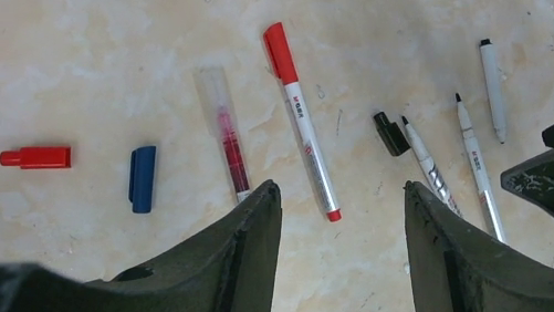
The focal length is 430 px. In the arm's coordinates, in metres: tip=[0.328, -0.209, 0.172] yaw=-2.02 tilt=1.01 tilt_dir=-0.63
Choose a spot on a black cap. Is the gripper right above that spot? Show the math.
Black cap: pixel (388, 131)
Going straight down, the gripper lands at: (287, 190)
Offset right in the picture: about 0.071 m
Offset up in the picture: about 0.042 m
Picture right, in the arm's axes = (cos(yaw), sin(yaw)) = (cos(-2.02), sin(-2.02)) = (-0.434, -0.901)
Picture up, in the arm's axes = (-sin(yaw), cos(yaw)) = (0.901, -0.434)
Move = offset right * picture right + offset up * picture up = 0.071 * (-0.434, -0.901) + 0.042 * (0.901, -0.434) = (0.007, -0.082) m
Target = tip + move = (0.328, -0.209) + (0.007, -0.082) = (0.335, -0.291) m
Length of the move = sqrt(0.007^2 + (-0.082)^2) = 0.082 m
Lined up (within 0.02 m)? 0.082 >= 0.02, so no
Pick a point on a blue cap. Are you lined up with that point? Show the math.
Blue cap: pixel (143, 156)
Going straight down, the gripper lands at: (287, 190)
Offset right in the picture: about -0.091 m
Offset up in the picture: about 0.021 m
Picture right, in the arm's axes = (cos(yaw), sin(yaw)) = (cos(-2.02), sin(-2.02)) = (-0.434, -0.901)
Picture up, in the arm's axes = (-sin(yaw), cos(yaw)) = (0.901, -0.434)
Move = offset right * picture right + offset up * picture up = -0.091 * (-0.434, -0.901) + 0.021 * (0.901, -0.434) = (0.058, 0.073) m
Target = tip + move = (0.328, -0.209) + (0.058, 0.073) = (0.386, -0.136) m
Length of the move = sqrt(0.058^2 + 0.073^2) = 0.093 m
Lined up (within 0.02 m)? 0.093 >= 0.02, so no
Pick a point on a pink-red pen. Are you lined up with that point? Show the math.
Pink-red pen: pixel (275, 40)
Going straight down, the gripper lands at: (287, 190)
Offset right in the picture: about -0.011 m
Offset up in the picture: about 0.100 m
Picture right, in the arm's axes = (cos(yaw), sin(yaw)) = (cos(-2.02), sin(-2.02)) = (-0.434, -0.901)
Picture up, in the arm's axes = (-sin(yaw), cos(yaw)) = (0.901, -0.434)
Move = offset right * picture right + offset up * picture up = -0.011 * (-0.434, -0.901) + 0.100 * (0.901, -0.434) = (0.095, -0.033) m
Target = tip + move = (0.328, -0.209) + (0.095, -0.033) = (0.423, -0.242) m
Length of the move = sqrt(0.095^2 + (-0.033)^2) = 0.101 m
Lined up (within 0.02 m)? 0.101 >= 0.02, so no
